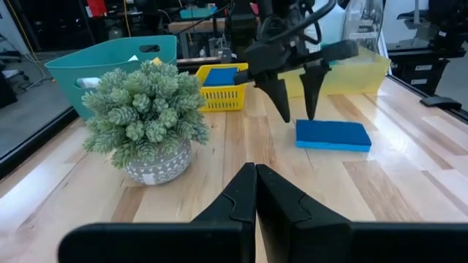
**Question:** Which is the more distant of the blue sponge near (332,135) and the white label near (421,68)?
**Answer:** white label

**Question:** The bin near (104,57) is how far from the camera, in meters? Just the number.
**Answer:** 0.587

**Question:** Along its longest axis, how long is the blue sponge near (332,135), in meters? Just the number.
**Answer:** 0.104

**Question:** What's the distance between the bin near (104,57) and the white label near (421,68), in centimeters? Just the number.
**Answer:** 87.8

